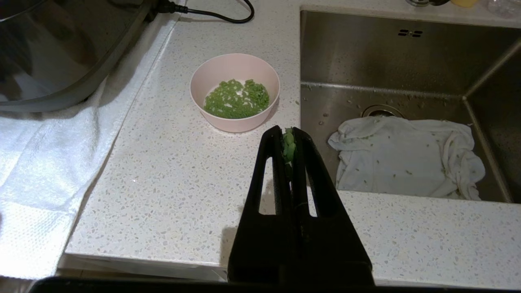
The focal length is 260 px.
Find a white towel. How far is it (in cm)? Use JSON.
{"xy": [406, 157], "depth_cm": 55.6}
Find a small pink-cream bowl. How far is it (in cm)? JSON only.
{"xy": [239, 66], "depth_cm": 37.9}
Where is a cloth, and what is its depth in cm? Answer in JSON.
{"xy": [57, 143], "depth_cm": 32.9}
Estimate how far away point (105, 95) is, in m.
0.367
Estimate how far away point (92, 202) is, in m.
0.294
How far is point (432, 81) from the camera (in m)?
0.623
